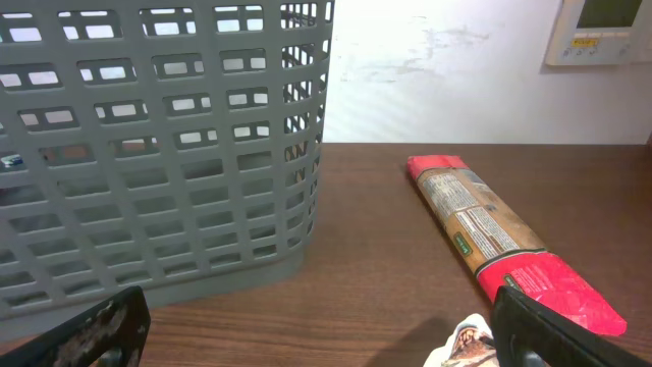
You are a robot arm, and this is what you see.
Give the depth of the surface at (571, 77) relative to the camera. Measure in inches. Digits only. 21.5
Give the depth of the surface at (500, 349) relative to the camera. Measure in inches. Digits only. 3.4
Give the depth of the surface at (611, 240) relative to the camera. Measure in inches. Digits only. 14.7
